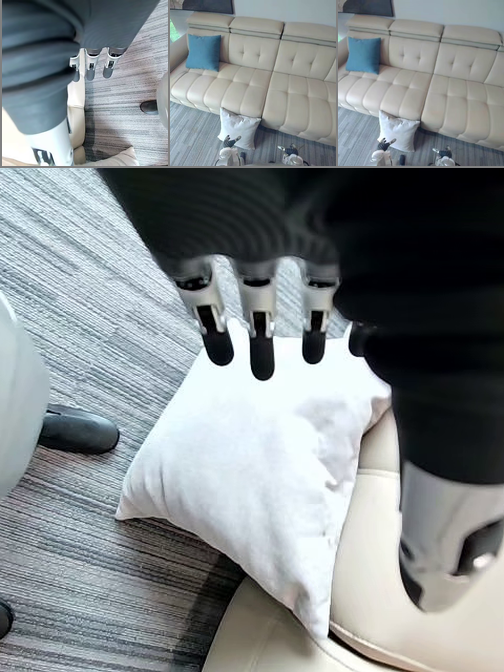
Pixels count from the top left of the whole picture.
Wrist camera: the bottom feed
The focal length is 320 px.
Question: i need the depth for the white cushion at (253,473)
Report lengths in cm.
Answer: 40.8 cm.

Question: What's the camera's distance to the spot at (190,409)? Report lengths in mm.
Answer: 507 mm.

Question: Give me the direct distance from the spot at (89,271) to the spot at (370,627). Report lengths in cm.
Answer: 68.1 cm.

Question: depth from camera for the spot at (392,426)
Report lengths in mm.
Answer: 438 mm.

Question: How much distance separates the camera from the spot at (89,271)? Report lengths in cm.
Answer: 59.1 cm.

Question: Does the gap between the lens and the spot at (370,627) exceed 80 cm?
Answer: No.

